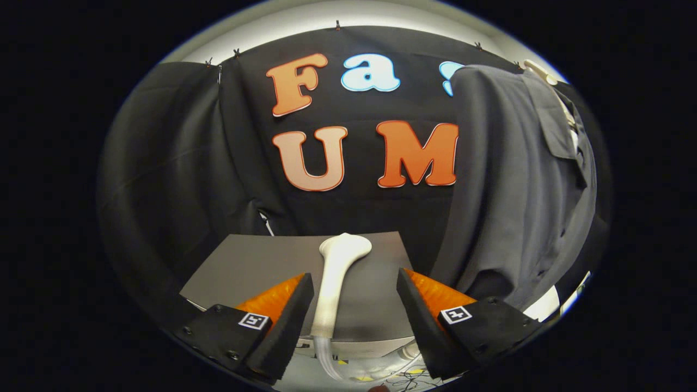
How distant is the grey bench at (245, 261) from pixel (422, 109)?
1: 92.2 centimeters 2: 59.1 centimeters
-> 1
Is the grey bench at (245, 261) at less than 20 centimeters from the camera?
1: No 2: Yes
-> 1
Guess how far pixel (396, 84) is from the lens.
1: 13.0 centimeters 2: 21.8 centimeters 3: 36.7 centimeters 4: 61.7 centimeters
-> 4
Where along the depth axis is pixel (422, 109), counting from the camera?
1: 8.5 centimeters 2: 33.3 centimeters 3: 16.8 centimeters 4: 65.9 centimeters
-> 4
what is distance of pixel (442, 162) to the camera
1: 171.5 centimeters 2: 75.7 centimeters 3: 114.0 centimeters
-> 2
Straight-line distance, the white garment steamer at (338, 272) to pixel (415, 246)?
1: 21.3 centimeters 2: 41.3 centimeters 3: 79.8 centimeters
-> 3
